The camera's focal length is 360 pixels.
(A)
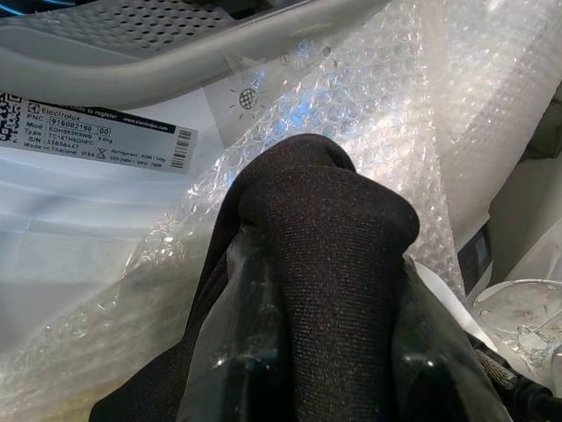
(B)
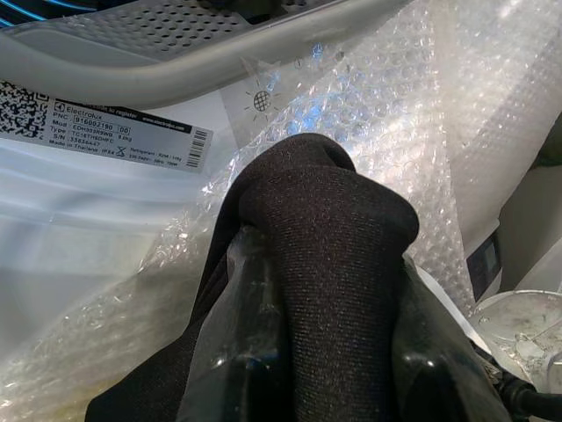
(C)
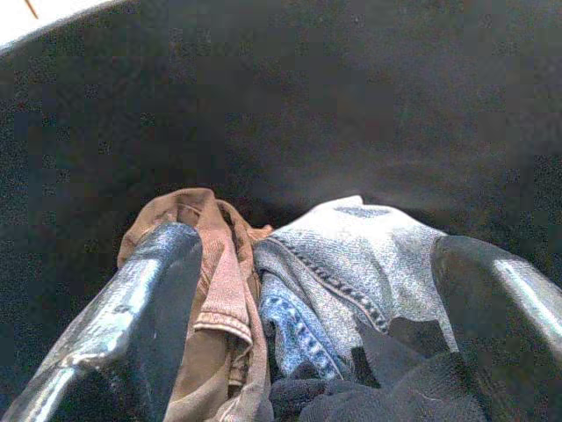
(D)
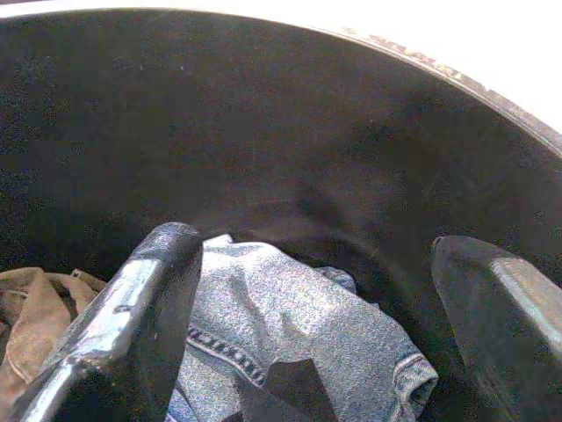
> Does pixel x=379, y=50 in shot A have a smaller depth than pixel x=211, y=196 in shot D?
yes
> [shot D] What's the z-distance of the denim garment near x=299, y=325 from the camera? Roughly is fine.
approx. 10 inches
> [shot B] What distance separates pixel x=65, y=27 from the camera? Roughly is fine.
approx. 6 inches
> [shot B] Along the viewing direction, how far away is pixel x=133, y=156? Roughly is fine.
approx. 6 inches
